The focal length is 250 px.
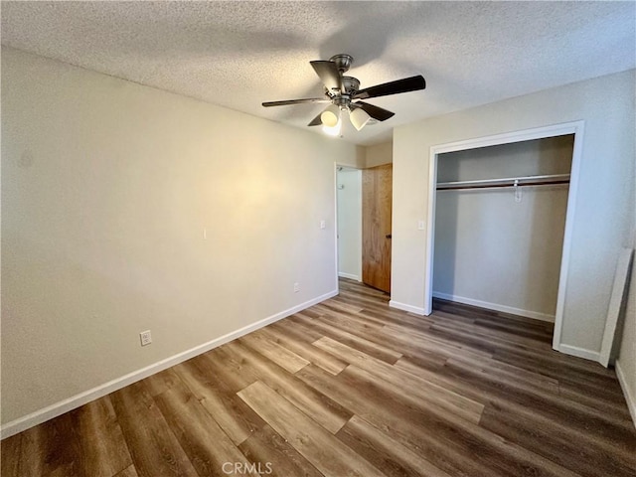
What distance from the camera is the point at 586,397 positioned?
1822 mm

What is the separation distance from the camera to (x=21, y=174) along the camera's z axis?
1.60m

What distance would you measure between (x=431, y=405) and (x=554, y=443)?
25.8 inches

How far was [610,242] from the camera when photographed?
6.94 ft

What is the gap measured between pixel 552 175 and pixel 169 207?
393 centimetres

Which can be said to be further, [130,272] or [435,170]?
[435,170]

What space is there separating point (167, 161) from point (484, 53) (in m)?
2.53

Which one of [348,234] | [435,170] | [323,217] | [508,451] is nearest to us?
[508,451]

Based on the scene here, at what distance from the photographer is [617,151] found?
6.68ft

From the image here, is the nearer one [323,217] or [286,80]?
[286,80]

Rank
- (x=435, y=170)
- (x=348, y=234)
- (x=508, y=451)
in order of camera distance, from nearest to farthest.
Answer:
1. (x=508, y=451)
2. (x=435, y=170)
3. (x=348, y=234)

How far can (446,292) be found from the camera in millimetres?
3797

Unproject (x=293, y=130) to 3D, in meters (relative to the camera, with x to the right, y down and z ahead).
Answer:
(-0.30, -1.35, 3.18)

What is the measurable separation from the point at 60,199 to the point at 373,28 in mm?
2289

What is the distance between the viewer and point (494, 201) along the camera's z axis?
3238 millimetres

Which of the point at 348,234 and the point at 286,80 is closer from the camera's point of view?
the point at 286,80

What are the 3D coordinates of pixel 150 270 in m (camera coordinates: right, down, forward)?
(-1.42, 0.27, 2.17)

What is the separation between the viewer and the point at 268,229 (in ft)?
9.89

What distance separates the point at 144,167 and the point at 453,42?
240cm

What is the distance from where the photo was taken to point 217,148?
2.51m

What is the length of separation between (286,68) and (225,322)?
2.42 meters

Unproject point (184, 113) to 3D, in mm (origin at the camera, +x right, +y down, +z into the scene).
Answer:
(-1192, -1113, 2273)

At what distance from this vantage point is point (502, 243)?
3229 mm
